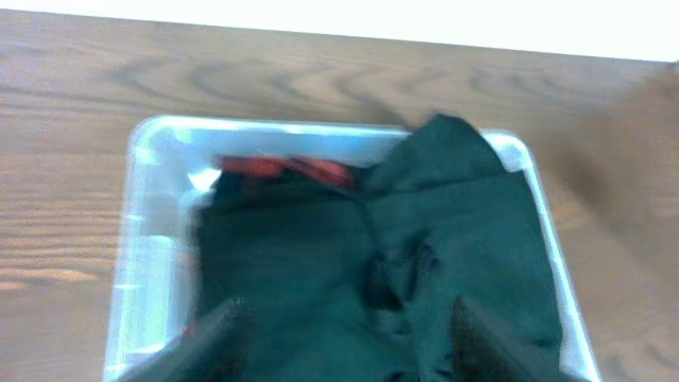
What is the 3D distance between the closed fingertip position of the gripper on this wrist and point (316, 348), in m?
0.170

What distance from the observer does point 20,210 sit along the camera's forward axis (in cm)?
35.2

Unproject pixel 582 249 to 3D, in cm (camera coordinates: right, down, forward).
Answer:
(37.0, 8.9, 52.4)

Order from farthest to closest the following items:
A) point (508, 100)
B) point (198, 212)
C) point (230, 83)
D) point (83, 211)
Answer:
point (508, 100) → point (230, 83) → point (83, 211) → point (198, 212)

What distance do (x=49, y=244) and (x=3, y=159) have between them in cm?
10.9

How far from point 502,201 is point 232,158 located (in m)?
0.256

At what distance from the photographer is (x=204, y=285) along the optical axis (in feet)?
0.849

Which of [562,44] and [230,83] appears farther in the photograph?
[562,44]

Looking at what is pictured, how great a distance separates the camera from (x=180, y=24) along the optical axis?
48.0cm

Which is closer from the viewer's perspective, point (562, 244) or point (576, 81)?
point (562, 244)

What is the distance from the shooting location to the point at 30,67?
15.94 inches

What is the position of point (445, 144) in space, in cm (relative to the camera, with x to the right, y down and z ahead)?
(9.7, -4.4, 32.4)

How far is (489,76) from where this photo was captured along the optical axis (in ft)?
1.982

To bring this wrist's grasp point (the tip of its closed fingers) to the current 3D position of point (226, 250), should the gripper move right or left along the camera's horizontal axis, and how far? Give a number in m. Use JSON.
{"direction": "left", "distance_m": 0.086}

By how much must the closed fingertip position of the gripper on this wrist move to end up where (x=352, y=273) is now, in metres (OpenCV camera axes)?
(0.010, 0.031, 0.178)

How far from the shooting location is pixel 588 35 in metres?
0.664

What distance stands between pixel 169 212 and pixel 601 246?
2.000 feet

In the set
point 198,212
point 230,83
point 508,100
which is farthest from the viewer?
point 508,100

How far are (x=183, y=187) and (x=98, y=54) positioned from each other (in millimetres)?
241

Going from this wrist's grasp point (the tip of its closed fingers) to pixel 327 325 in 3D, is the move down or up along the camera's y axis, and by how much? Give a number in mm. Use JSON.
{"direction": "down", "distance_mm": 65}

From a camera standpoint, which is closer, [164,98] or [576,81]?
[164,98]

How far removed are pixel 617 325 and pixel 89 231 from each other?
2.283 ft

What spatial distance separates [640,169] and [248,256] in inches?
28.35

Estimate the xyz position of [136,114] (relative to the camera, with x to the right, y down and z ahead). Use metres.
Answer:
(-0.252, -0.095, 0.418)

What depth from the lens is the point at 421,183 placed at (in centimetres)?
31.3

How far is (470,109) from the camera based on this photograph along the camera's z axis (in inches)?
22.18

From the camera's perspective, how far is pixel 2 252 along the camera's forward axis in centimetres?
33.6
